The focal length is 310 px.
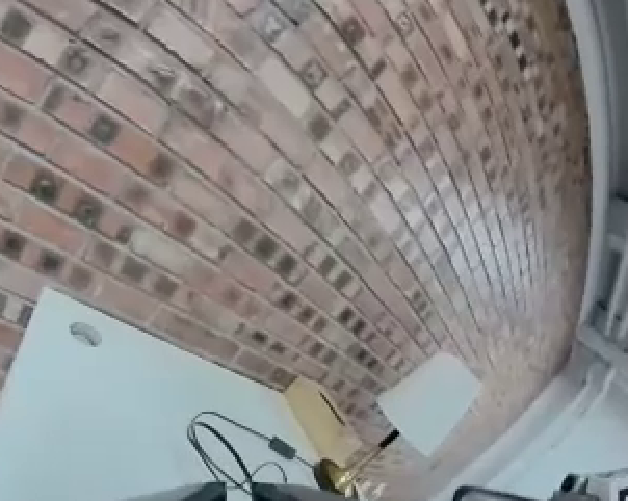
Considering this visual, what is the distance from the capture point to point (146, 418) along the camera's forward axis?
352 millimetres

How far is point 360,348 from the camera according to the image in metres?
0.938

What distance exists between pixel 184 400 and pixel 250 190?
401mm

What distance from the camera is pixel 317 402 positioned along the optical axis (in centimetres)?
75.9

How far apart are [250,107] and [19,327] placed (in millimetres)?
582

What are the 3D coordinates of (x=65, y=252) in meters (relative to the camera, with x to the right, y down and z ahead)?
(-0.412, -0.018, 0.431)

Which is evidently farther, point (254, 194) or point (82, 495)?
point (254, 194)

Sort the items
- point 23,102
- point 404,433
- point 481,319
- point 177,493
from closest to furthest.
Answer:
point 177,493
point 23,102
point 404,433
point 481,319

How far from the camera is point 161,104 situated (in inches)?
17.84

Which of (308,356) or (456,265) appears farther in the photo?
(456,265)

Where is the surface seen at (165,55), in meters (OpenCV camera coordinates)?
(-0.206, -0.312, 0.432)

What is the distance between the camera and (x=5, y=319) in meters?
0.388

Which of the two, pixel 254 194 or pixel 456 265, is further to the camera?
pixel 456 265

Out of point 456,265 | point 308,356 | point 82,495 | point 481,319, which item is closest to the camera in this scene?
point 82,495

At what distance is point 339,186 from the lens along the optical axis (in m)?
0.684

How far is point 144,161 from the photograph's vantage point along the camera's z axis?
466 mm

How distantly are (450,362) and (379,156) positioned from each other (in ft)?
1.466

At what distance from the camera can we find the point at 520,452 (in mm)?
2645

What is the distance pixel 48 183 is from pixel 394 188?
27.31 inches

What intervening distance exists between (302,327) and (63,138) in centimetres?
64.4

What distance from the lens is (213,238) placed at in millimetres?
575

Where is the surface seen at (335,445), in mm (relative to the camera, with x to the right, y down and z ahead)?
(70, 451, 652)

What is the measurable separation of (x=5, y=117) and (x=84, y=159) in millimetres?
139
